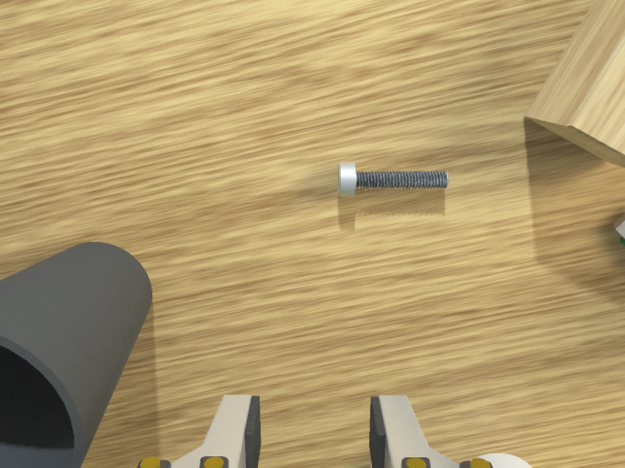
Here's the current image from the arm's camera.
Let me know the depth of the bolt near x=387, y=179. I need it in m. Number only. 0.23
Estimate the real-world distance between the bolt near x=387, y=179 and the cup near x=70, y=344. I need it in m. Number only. 0.14
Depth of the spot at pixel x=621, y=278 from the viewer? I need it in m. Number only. 0.25
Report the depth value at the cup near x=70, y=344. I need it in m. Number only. 0.17
